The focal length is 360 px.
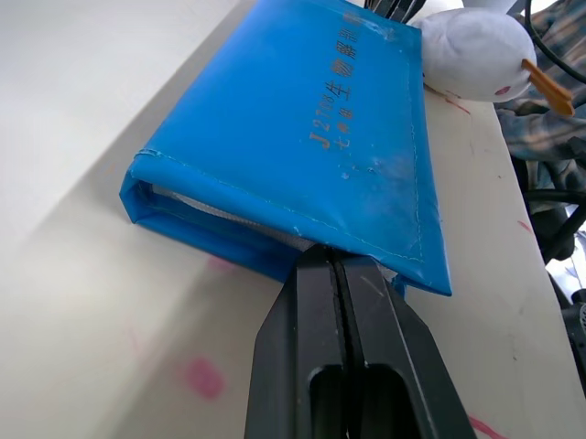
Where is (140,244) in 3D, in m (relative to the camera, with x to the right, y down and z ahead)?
(-0.043, 0.008, 0.100)

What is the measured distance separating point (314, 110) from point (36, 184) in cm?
8.6

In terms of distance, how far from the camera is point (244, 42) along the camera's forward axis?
0.130 meters

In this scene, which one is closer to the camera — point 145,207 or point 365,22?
point 145,207

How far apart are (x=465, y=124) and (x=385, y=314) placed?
0.209 meters

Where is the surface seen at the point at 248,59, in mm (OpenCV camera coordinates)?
(-16, -54, 124)

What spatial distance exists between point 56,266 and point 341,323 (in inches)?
2.86

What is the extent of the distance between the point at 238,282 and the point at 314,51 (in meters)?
0.096

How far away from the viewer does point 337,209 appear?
0.095m

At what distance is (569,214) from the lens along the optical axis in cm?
83.9

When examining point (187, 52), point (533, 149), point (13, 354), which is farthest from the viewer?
point (533, 149)

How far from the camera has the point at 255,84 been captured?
11.6 cm

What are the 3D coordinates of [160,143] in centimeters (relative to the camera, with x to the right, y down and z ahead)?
(-3.3, -1.8, 8.9)

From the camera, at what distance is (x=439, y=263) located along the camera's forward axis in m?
0.097

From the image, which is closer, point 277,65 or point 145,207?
point 145,207

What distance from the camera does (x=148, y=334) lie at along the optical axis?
8.7 cm

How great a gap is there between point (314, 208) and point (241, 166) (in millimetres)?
22

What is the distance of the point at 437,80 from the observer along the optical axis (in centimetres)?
21.3

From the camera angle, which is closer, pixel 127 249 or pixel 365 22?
pixel 127 249

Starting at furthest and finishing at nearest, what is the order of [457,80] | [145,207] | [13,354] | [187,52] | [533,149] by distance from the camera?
[533,149] > [457,80] > [187,52] > [145,207] > [13,354]

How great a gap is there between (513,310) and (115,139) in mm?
165

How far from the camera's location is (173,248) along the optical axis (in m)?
0.103

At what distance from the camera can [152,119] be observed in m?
0.128
